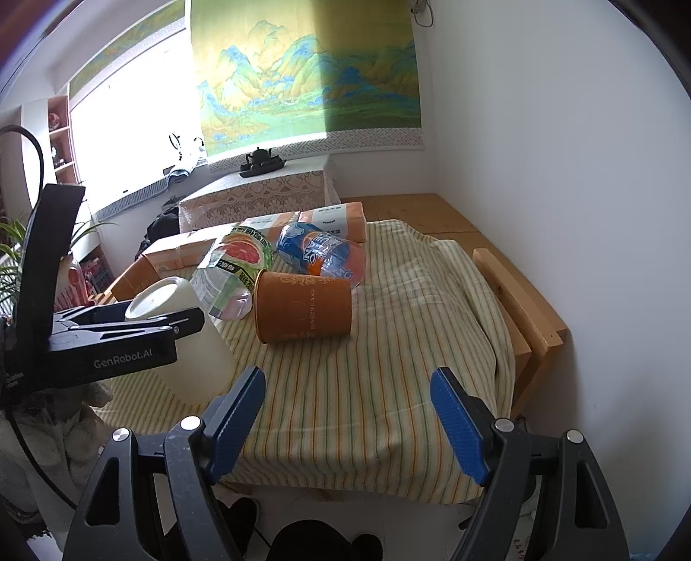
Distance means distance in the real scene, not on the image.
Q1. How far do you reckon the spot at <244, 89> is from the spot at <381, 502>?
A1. About 2.247 meters.

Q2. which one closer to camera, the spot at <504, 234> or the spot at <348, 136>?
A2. The spot at <504, 234>.

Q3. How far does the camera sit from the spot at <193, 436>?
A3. About 0.058 meters.

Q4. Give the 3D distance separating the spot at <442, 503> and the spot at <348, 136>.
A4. About 1.812 meters.

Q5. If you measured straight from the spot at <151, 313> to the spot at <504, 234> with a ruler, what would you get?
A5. About 1.192 meters.

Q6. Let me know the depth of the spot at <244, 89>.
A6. About 1.237 meters.

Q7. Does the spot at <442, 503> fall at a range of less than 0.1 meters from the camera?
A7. No.

